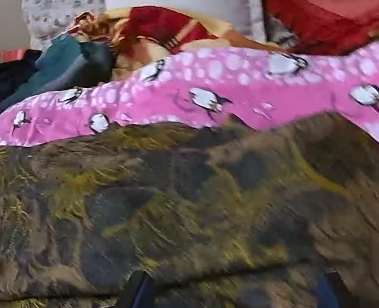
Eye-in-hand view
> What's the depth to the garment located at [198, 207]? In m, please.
Approximately 0.198 m
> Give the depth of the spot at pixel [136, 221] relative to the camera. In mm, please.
Approximately 209 mm
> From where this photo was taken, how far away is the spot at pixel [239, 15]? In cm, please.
Approximately 64.1 cm
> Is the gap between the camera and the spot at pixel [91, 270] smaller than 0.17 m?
No
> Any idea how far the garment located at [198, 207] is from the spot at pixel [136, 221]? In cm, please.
Approximately 4.2 cm
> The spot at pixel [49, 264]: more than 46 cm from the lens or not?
No
